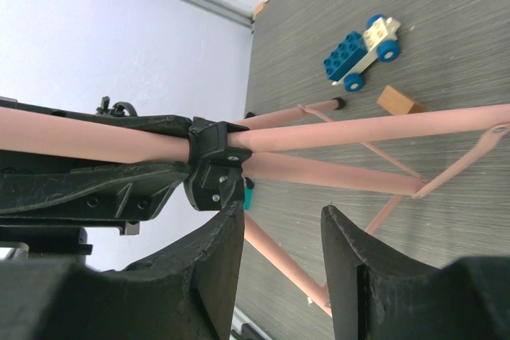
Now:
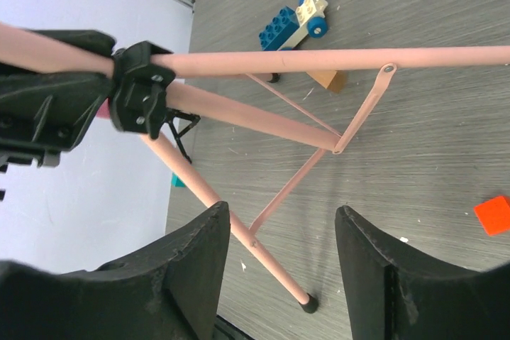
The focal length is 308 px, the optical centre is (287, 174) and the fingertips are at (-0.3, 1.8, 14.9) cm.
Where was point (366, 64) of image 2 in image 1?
[472, 126]
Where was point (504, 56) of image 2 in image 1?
out of view
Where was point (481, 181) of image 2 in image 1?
out of view
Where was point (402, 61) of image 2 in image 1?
out of view
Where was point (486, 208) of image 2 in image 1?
out of view
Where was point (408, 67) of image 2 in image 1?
out of view
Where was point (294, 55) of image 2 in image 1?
[382, 122]
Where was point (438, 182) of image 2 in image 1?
out of view
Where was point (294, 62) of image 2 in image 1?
[382, 130]
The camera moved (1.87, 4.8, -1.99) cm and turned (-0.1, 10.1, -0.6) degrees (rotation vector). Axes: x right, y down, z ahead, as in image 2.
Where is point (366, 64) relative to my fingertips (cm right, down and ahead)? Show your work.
In image 1: (472, 126)
Lens distortion: small
With the camera's turn undone = (472, 126) rotated by (0.1, -10.1, 0.6) degrees = (405, 131)
Parallax in y = 131 - 64 = 67 px
Pixels from centre = 131 - 174 = -43 px
Depth = (focal length * move down - pixels from centre * move ahead) / parallax = (308 * 4.8 - (-43) * (-1.99)) / 67 = (1478.4 - 85.57) / 67 = 1392.83 / 67 = 20.8 cm
Right of the camera = (x - centre x) * depth / focal length = (366 - 287) * 20.8 / 308 = 5.3 cm
Down from the camera = (y - centre y) * depth / focal length = (64 - 174) * 20.8 / 308 = -7.4 cm
From the fingertips = (right, down, depth) - fingertips = (5.3, -7.4, 20.8) - (-0.3, 1.8, 14.9) = (5.6, -9.2, 5.9) cm
If I closed now, would that point be between the fingertips? no
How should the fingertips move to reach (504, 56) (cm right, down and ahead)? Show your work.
In image 1: out of view, so can't triangulate
Depth by eye: about 22.3 cm
Right of the camera: about 15.9 cm
Down from the camera: about -8.6 cm
From the fingertips = (right, down, depth) - fingertips = (15.9, -8.6, 22.3) - (-0.3, 1.8, 14.9) = (16.2, -10.4, 7.4) cm
If I closed now, would that point be between the fingertips? no
